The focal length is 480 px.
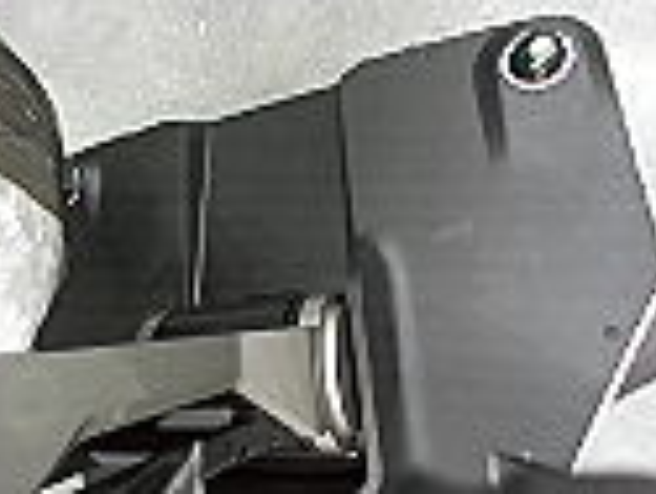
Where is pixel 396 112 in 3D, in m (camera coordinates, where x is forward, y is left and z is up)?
(0.456, -0.063, 0.127)

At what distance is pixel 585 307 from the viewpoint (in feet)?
1.27

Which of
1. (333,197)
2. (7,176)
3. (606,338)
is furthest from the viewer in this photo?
(333,197)

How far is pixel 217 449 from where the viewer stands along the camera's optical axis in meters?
0.25

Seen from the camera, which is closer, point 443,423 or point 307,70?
point 443,423

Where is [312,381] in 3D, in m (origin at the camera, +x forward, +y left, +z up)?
(0.324, 0.011, -0.092)

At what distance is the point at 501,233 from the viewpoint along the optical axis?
0.42 meters

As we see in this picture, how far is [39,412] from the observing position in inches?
6.02

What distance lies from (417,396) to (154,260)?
0.32 meters

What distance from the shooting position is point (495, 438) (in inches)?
15.28

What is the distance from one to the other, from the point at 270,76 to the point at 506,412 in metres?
0.60

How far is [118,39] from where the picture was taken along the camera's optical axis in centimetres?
85.5

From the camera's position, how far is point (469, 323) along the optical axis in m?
0.41

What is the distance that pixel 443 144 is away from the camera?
1.449 ft

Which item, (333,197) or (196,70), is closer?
(333,197)

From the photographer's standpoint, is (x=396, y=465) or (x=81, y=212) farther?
(x=81, y=212)

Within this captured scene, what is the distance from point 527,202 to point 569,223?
35 mm

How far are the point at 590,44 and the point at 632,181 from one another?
0.379 feet

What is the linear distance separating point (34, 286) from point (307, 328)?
18.2 cm

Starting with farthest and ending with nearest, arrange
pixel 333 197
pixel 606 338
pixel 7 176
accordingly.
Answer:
1. pixel 333 197
2. pixel 606 338
3. pixel 7 176

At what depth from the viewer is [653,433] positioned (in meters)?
0.56

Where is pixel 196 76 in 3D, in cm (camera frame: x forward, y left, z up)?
(79.7, 22.5, 29.4)

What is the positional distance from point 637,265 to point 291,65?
56.2 centimetres
